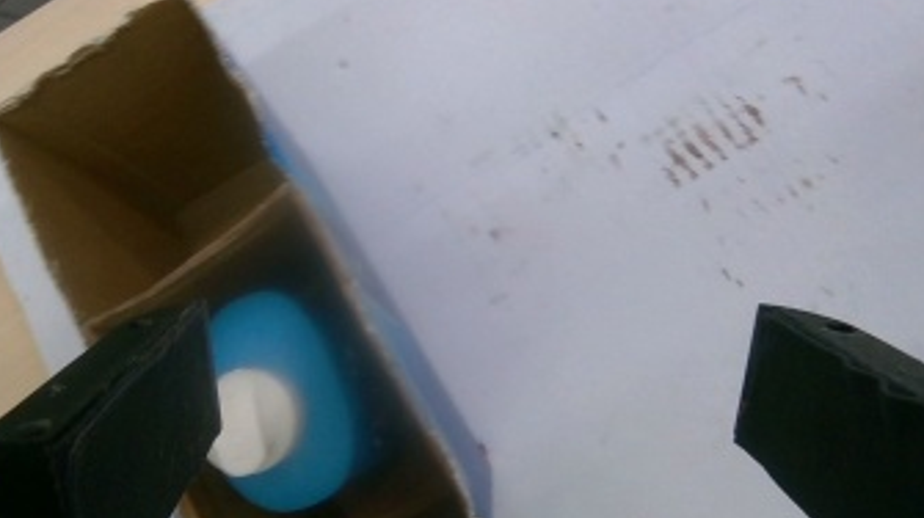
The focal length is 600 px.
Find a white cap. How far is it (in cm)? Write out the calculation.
Location: (255, 442)
Edge pixels: (249, 475), (264, 371)
Apparent size = √((264 - 249)² + (475 - 371)²) = 105 px
Actual size ≈ 3.1 cm
Depth = focal length · actual size / apparent size = 600 · 3.1 / 105 = 17.7 cm
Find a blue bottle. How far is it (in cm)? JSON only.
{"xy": [293, 444], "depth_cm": 19.8}
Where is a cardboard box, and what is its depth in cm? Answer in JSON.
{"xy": [183, 213], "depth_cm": 39.3}
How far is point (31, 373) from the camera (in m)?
0.418
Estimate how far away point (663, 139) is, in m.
0.387
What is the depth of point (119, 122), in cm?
28.8
